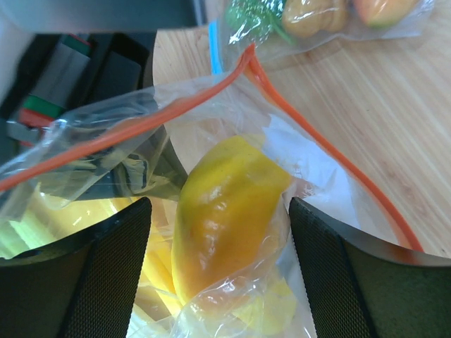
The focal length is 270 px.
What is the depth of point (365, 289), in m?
0.07
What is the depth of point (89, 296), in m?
0.08
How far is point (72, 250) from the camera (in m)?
0.08
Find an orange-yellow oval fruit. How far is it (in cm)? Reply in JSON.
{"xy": [230, 193], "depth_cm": 13.6}
